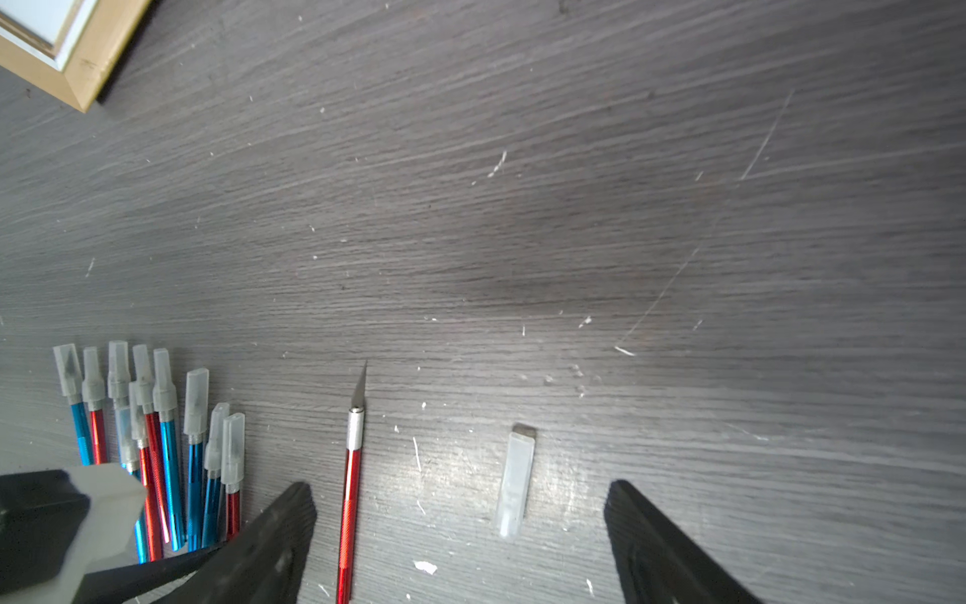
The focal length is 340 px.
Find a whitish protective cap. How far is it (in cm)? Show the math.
Location: (223, 409)
Edge pixels: (211, 470), (222, 402)
Size in the image = sqrt((222 - 211)^2 + (470 - 402)^2) = 69 px
Physical size ≈ 4.5 cm
Distance = focal length * physical size / size in the image = 340 * 4.5 / 69 = 22.2 cm
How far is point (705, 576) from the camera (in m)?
0.062
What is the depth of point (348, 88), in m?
0.171
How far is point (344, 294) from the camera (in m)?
0.184
